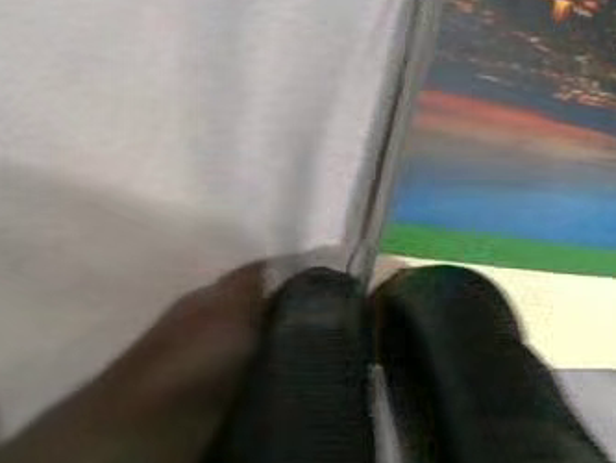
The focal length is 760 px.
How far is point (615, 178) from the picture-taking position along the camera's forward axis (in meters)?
0.122

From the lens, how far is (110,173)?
85 millimetres

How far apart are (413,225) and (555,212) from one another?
0.026 m

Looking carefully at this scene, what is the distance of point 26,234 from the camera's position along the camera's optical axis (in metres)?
0.081

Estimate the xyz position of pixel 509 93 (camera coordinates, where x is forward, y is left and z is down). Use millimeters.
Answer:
(108, -29, -20)

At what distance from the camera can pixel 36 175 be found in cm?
8.1

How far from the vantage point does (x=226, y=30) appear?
0.089 meters

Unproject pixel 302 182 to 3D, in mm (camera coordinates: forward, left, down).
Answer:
(97, 1, -6)

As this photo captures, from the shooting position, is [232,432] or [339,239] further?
[339,239]

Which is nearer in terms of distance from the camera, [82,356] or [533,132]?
[82,356]

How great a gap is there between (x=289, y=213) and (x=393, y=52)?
2.6 cm

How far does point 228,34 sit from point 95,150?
0.021 metres

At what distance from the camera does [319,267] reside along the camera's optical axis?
0.324ft

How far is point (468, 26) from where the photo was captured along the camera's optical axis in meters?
0.105

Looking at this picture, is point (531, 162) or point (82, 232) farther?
point (531, 162)

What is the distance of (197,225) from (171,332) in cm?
1.3

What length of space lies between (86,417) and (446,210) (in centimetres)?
5.6

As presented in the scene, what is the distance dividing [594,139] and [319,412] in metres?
0.072

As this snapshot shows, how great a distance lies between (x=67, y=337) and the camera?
0.083m

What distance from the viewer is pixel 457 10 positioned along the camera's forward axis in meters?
0.105

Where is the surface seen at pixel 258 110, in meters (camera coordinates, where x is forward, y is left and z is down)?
(0.092, 0.006, -0.015)
